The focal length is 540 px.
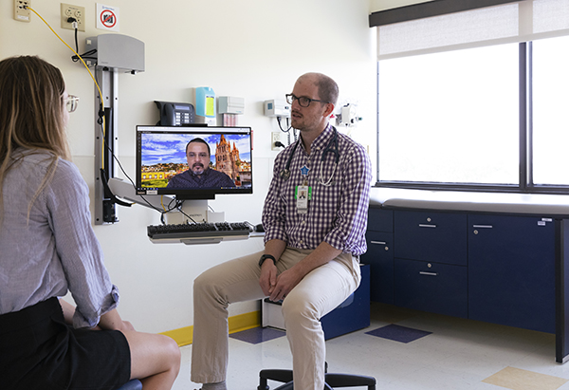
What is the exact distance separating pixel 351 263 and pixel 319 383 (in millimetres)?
492

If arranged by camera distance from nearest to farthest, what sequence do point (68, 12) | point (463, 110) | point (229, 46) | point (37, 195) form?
1. point (37, 195)
2. point (68, 12)
3. point (229, 46)
4. point (463, 110)

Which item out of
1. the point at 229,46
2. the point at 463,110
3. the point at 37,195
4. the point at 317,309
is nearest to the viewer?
the point at 37,195

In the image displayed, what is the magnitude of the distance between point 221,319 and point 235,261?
239mm

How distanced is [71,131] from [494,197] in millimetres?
2353

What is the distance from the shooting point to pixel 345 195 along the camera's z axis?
203 cm

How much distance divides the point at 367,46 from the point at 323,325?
224 cm

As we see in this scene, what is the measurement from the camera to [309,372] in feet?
5.68

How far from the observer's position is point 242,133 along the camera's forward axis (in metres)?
2.47

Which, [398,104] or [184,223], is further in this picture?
[398,104]

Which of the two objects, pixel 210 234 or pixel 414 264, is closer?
pixel 210 234

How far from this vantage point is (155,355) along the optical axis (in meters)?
1.32

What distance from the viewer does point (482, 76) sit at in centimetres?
380

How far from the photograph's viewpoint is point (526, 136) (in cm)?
358

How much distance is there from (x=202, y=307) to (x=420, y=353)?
146 cm

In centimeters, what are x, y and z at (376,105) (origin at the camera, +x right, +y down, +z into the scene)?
(75, -73, 438)

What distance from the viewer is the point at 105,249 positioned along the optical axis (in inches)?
108

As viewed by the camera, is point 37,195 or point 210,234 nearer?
point 37,195

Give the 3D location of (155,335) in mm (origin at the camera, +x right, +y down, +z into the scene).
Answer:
(-333, 361, 1382)

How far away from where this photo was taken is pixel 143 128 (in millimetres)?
2318

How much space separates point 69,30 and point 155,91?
1.72ft

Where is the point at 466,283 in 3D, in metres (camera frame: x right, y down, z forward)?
(1.04, 0.51, 3.09)

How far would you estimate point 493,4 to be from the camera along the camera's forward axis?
11.8 feet
